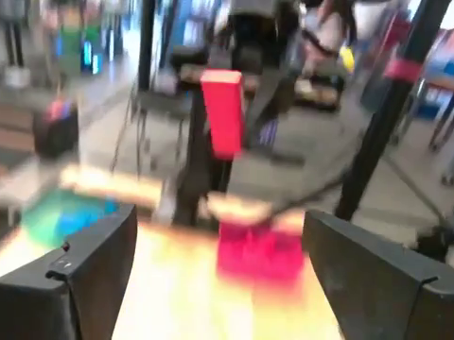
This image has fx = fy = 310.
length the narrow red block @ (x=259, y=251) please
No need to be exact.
19 centimeters.
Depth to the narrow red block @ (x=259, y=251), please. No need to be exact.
70 centimeters.
